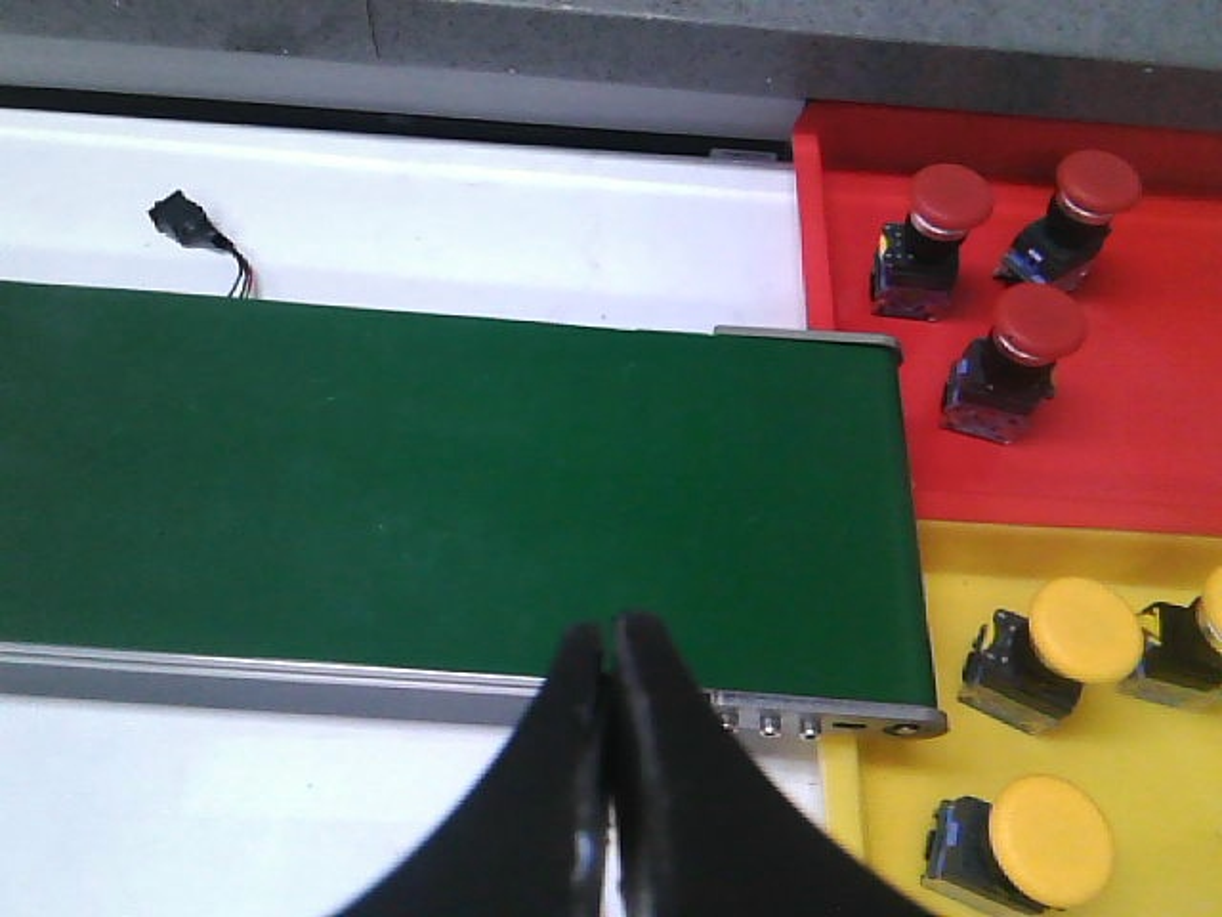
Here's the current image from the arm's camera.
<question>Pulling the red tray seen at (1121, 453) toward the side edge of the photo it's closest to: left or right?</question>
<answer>Right.</answer>
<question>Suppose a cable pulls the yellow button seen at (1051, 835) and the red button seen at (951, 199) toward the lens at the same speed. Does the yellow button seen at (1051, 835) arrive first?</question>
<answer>Yes.</answer>
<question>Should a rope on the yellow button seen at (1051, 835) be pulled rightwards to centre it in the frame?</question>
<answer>No.</answer>
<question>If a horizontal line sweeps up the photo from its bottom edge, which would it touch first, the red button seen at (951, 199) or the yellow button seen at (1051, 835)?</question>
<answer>The yellow button.</answer>
